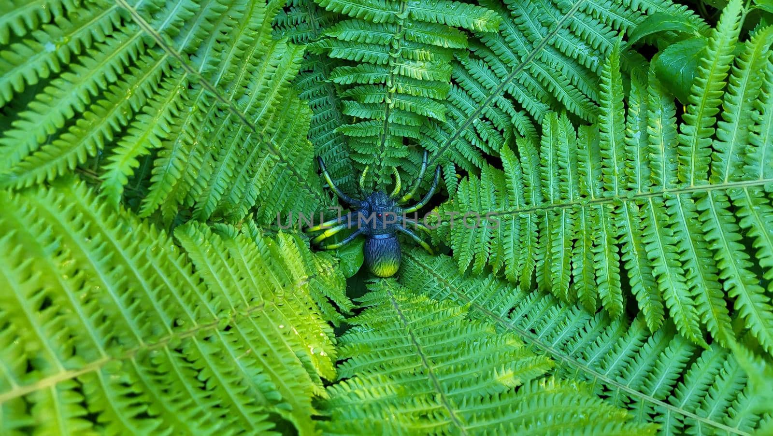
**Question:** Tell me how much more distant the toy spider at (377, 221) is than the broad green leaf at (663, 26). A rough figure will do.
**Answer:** 100 mm

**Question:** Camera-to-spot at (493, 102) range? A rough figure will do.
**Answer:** 448 mm

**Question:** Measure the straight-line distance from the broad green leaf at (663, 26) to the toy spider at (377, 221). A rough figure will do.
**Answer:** 270 mm

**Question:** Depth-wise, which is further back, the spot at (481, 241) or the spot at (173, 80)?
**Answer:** the spot at (481, 241)

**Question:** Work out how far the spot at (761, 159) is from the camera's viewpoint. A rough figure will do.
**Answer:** 344 mm

